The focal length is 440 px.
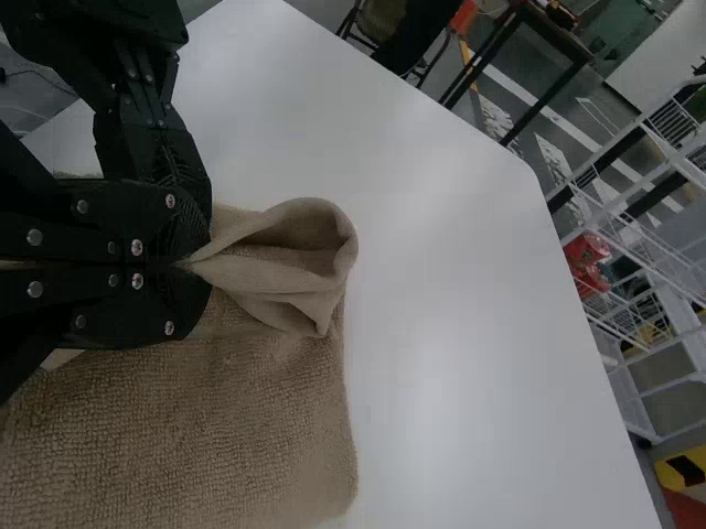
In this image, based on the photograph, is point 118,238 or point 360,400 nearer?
point 118,238

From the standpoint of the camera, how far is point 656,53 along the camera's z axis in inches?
341.30

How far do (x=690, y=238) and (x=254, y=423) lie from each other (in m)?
2.487

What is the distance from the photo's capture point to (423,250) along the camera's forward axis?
18.45 inches

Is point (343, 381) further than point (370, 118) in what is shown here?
No

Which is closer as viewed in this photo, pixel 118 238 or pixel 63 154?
pixel 118 238

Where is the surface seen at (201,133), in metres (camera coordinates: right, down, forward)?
(-0.143, -0.117, 0.395)

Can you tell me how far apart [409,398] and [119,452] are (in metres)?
0.200

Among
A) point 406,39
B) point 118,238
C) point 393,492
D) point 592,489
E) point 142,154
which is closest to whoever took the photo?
point 118,238

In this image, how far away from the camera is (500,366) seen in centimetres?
41.5

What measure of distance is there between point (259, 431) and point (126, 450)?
0.068 metres

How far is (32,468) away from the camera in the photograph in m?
0.191

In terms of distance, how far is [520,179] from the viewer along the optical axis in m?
0.764

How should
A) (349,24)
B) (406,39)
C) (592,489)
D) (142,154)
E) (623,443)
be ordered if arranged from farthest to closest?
(349,24)
(406,39)
(623,443)
(592,489)
(142,154)

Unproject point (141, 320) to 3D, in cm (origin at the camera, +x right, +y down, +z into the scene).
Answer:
(-7.6, 2.1, 15.3)

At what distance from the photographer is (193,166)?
272mm

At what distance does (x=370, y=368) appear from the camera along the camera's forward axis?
1.091 feet

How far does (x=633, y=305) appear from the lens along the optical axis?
209.2 cm

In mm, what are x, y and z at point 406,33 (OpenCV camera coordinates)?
(212, -1006, 1895)

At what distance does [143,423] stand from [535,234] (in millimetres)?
583

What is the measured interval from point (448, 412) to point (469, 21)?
19.507ft

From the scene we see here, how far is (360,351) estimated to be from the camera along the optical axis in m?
0.338

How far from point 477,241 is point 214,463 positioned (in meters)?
0.409
